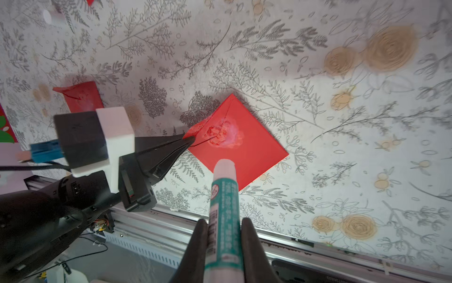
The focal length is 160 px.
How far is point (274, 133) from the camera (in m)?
0.205
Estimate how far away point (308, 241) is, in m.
0.238
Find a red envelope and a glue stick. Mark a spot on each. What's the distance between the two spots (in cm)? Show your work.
Red envelope: at (233, 137), depth ≈ 22.5 cm
Glue stick: at (223, 267), depth ≈ 6.6 cm
Gap across the image ≈ 5.4 cm
Depth gap = 22.5 - 6.6 = 15.9 cm
Straight-line distance = √(gap across the image² + depth gap²) = √(5.4² + 15.9²) = 16.8 cm
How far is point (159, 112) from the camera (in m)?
0.251
